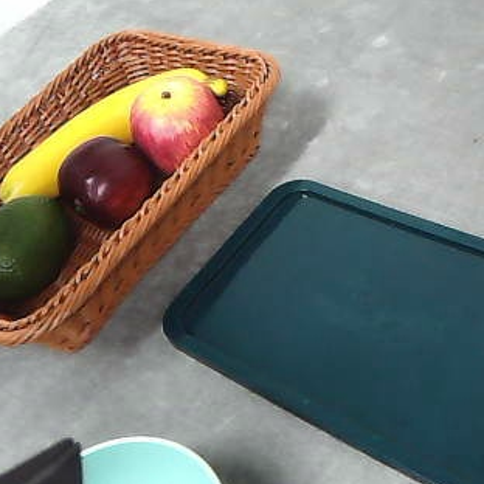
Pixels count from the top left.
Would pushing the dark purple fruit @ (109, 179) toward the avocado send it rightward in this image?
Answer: no
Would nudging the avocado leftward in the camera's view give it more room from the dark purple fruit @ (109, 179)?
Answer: yes
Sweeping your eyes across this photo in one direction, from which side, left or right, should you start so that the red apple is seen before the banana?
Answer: right
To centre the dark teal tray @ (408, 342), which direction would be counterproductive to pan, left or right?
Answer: left
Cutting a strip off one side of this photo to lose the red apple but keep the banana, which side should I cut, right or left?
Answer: right
